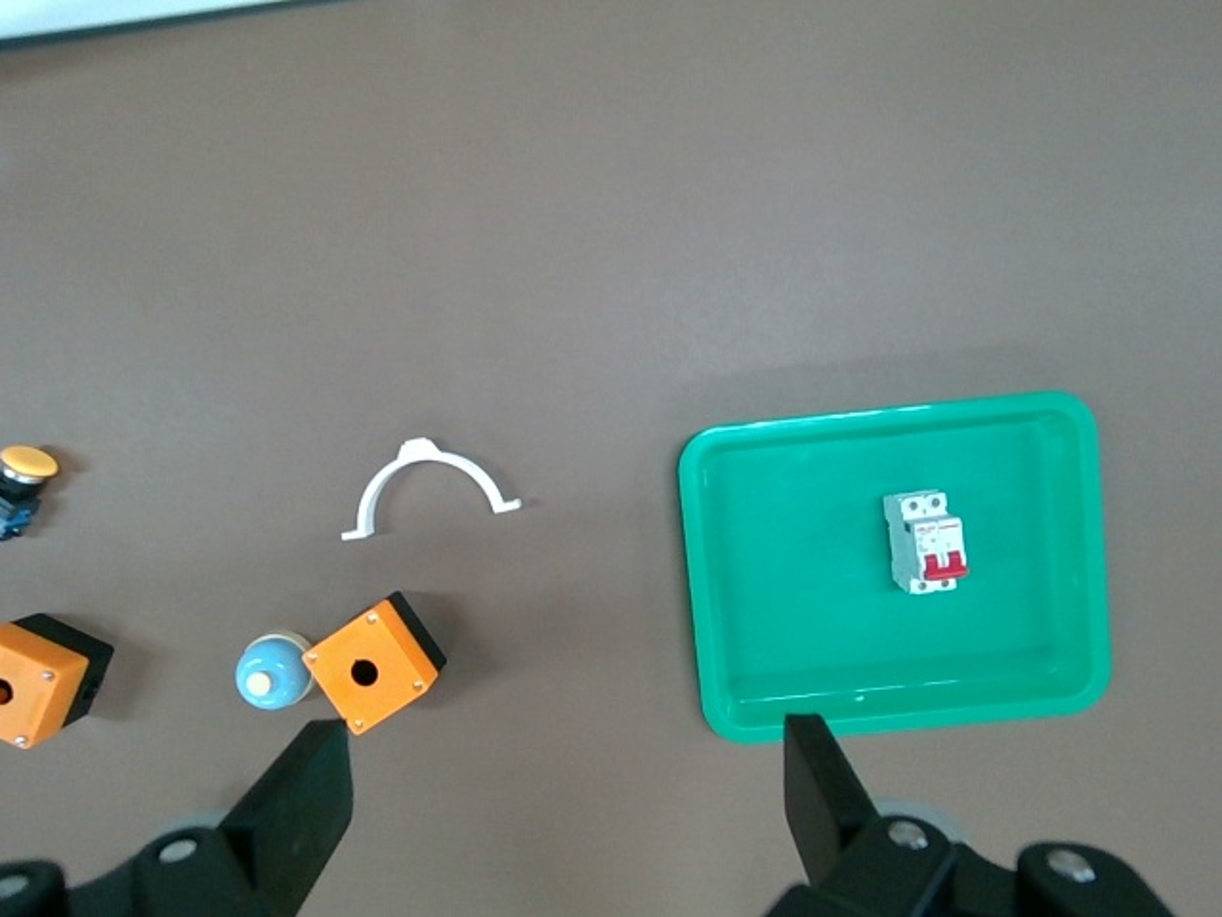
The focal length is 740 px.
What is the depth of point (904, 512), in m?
0.576
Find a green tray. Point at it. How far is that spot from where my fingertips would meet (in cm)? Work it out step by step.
Where the fingertips would meet: at (566, 730), depth: about 16.4 cm
Green tray: at (808, 629), depth: about 62.8 cm
Ahead = object depth - fingertip depth = 62.8 - 16.4 = 46.4 cm
Right of the fingertips: about 17.5 cm
Down from the fingertips: about 8.3 cm
Distance = sqrt(ahead^2 + right^2 + down^2) = sqrt(46.4^2 + 17.5^2 + 8.3^2) = 50.3 cm
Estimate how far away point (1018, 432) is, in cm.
60.9
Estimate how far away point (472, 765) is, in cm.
64.9
